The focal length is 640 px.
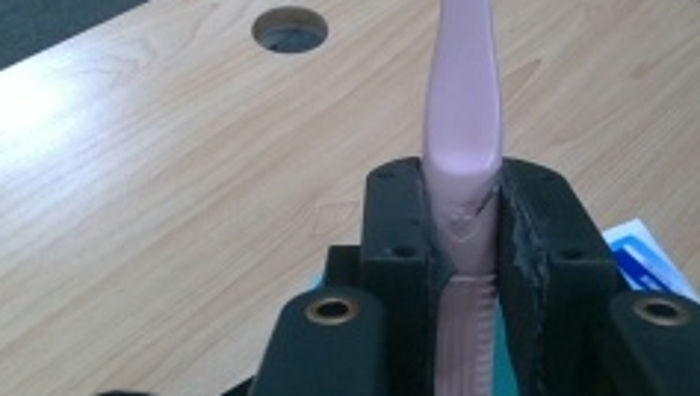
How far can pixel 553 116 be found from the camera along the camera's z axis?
0.382m

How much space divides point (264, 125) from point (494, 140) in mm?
287

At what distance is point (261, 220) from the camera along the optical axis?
13.09 inches

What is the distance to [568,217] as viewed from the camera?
0.088 m

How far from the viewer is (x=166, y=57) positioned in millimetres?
408

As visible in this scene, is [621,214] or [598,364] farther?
[621,214]

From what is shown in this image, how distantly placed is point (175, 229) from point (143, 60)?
0.429ft

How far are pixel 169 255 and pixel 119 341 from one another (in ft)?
0.155

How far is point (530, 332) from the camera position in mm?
82

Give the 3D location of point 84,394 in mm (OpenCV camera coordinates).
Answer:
(-110, 82, 276)

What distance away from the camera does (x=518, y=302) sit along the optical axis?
8.9cm

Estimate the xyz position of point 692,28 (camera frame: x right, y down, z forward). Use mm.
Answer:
(246, -123, 441)

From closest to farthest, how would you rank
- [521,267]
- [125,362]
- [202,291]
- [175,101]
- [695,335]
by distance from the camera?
[695,335] → [521,267] → [125,362] → [202,291] → [175,101]

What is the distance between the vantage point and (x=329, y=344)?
7.0cm

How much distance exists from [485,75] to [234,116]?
0.965 ft

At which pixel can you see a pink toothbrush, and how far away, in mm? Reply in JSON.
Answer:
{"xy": [465, 93], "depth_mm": 98}

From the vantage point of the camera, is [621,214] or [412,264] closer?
[412,264]

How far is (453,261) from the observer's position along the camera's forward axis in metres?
0.100
